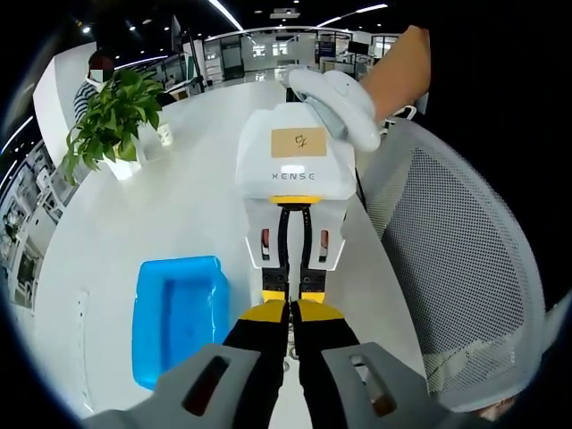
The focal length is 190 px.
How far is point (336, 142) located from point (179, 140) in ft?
2.190

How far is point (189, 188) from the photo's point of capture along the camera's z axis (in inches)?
14.41

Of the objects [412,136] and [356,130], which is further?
[412,136]

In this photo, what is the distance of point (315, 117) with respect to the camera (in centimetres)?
8.2

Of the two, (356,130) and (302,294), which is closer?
(356,130)

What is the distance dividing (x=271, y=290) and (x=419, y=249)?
21.3cm

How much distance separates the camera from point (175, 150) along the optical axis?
504mm

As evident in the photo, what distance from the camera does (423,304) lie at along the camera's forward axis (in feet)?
0.633

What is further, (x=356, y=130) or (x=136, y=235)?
(x=136, y=235)

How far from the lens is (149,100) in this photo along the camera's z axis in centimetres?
32.8

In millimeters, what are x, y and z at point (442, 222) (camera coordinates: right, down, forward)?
(203, 10, 189)

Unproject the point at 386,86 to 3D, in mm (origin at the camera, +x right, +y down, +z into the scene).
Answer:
(113, -150, 160)

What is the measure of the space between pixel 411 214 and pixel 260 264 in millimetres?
227

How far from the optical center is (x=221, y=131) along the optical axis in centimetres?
55.4

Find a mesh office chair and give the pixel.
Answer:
(465,268)

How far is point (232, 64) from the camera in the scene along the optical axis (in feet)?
13.693

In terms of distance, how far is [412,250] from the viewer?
0.234 meters

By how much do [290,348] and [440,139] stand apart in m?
0.329
